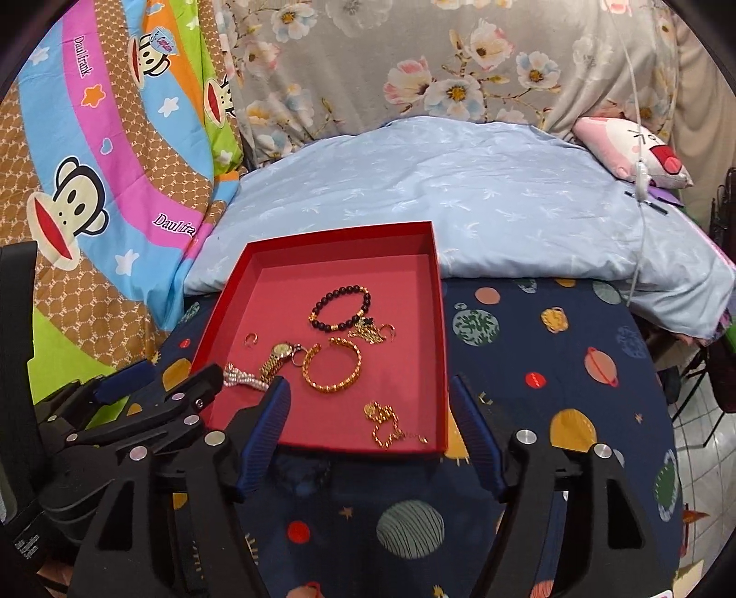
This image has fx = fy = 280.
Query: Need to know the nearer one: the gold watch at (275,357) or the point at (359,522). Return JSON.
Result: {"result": "point at (359,522)"}
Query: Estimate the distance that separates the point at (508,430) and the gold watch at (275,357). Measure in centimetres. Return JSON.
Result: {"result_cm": 24.4}
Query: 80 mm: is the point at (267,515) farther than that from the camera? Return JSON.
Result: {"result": true}
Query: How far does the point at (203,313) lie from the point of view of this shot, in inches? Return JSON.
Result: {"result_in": 15.7}
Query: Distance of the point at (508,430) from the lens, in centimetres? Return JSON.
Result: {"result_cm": 7.6}
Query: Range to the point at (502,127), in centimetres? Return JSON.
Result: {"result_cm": 78.1}
